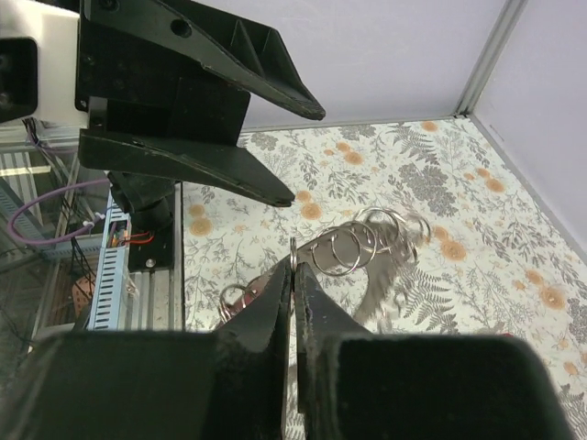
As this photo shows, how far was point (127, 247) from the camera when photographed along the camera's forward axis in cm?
59.6

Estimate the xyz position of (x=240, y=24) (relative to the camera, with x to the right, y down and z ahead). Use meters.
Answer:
(-0.031, -0.112, 0.199)

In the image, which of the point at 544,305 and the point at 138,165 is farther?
the point at 544,305

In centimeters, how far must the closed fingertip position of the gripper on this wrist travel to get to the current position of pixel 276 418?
8.5

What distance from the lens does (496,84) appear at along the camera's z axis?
0.844m

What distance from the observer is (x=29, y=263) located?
87.8 cm

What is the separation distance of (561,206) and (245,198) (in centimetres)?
63.1

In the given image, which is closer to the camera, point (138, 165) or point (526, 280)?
point (138, 165)

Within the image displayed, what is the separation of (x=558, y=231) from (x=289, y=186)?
52.9 centimetres

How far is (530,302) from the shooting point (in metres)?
0.587

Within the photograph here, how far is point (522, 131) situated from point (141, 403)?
37.12 inches

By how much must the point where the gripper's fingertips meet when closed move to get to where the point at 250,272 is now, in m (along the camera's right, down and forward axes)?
(-0.074, 0.060, 0.435)

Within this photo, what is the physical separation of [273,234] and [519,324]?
423mm

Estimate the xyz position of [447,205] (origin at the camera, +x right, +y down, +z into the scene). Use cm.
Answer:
(29.7, -3.6, 70.8)

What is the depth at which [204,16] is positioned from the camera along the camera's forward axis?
0.191 m

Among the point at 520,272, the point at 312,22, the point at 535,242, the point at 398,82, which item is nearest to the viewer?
the point at 520,272

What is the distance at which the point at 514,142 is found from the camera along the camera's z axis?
81.6 cm

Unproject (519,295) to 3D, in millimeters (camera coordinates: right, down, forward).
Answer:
(372, 119, 593)

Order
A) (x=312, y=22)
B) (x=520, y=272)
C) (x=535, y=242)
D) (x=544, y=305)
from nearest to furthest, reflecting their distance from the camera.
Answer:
(x=544, y=305), (x=520, y=272), (x=535, y=242), (x=312, y=22)

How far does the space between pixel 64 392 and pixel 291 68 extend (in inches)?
7.94

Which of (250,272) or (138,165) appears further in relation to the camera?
(250,272)

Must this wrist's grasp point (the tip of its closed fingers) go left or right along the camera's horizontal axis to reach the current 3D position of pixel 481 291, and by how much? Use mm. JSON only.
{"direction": "right", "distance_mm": 309}

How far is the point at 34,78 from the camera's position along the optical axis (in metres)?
0.185

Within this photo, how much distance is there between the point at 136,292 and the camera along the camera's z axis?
21.63 inches

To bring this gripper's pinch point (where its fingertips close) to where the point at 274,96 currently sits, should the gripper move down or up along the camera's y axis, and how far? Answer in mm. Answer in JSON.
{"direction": "up", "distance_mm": 82}

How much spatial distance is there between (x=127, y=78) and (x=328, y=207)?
514 millimetres

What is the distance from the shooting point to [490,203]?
720 millimetres
